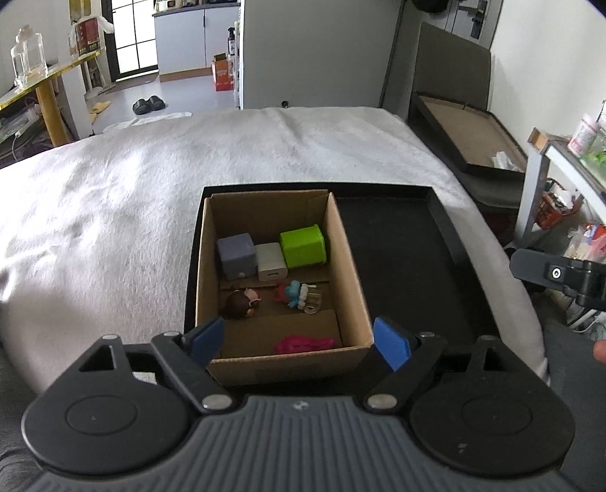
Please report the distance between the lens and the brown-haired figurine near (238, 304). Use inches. 11.4 inches
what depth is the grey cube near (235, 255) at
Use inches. 11.9 inches
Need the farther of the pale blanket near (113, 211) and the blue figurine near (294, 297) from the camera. The pale blanket
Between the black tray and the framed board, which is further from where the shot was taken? The framed board
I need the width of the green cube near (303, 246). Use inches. 1.9 inches
